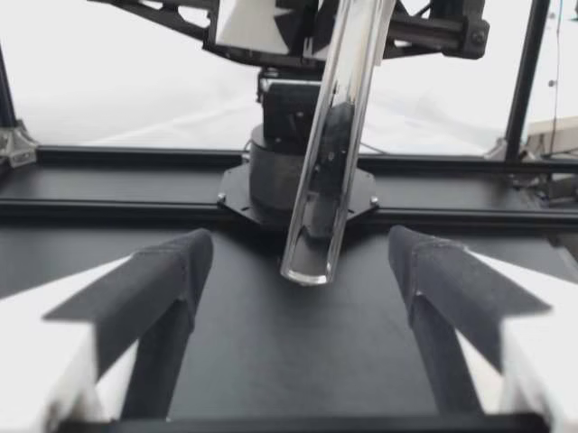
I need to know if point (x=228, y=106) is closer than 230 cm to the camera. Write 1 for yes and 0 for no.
1
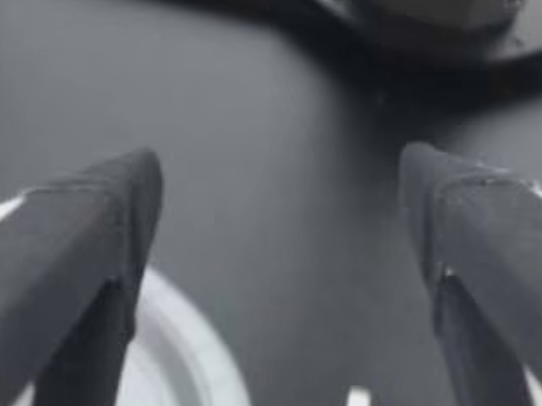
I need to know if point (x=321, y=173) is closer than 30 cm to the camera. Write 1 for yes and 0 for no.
0
